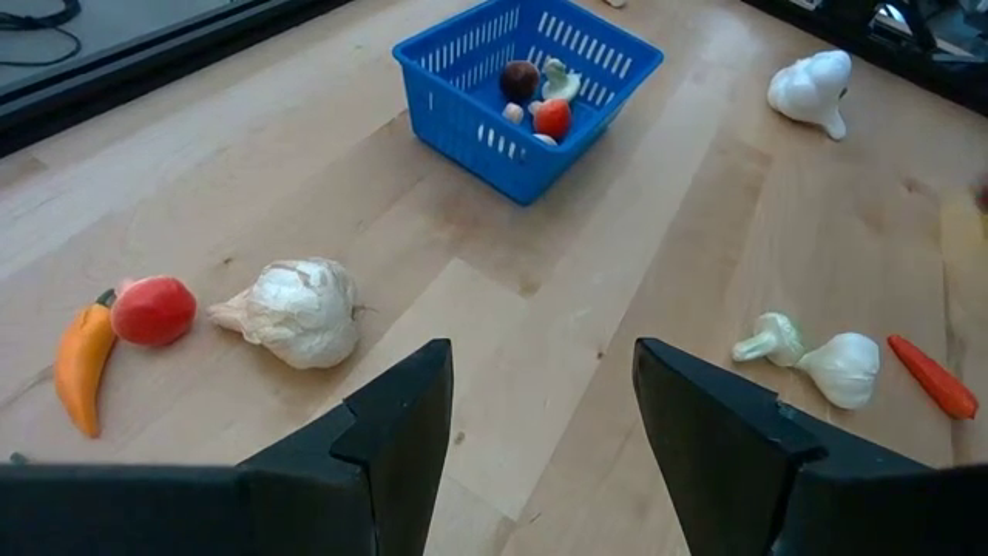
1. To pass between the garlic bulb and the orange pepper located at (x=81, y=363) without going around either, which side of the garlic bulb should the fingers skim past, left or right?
Left.
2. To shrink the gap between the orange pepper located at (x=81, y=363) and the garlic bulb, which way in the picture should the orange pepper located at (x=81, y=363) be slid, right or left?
Right.
